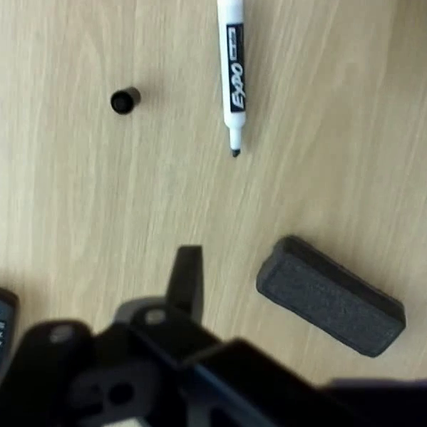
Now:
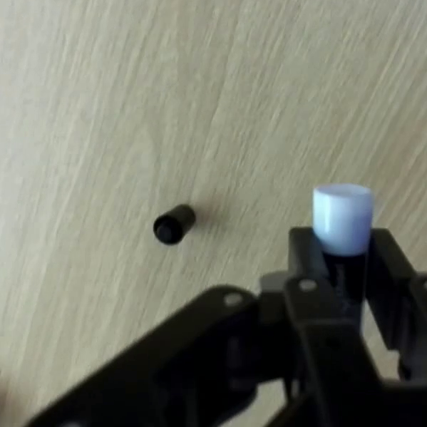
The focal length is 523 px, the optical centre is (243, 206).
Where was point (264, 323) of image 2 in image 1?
on the gripper
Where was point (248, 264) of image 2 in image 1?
[186, 121]
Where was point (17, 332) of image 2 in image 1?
[22, 231]
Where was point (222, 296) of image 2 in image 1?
on the gripper
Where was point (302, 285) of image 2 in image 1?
on the gripper
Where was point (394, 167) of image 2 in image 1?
[268, 18]
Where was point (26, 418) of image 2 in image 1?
[45, 303]
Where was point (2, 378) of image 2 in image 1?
[18, 275]
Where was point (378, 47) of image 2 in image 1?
out of view
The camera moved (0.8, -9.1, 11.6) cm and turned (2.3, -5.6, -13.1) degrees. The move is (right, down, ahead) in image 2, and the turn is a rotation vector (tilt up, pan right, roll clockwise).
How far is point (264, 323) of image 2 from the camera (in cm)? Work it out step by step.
In image 1: it moves with the camera, so can't triangulate
Depth by eye ≈ 12.1 cm
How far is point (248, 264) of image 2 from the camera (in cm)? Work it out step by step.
In image 1: (186, 121)
Lens distortion: small
Without the rotation = (186, 121) rotated by (-2.3, 5.6, 13.1) degrees = (255, 138)
Shift in y = 138 − 264 = -126 px
Pixels from centre = 138 − 206 = -68 px
Depth = (focal length × move down − pixels from centre × move ahead) ÷ shift = (523 × (-9.1) − (-68) × 11.6) ÷ (-126) = (-4759.3 − (-788.8)) ÷ (-126) = -3970.5 ÷ (-126) = 31.5 cm
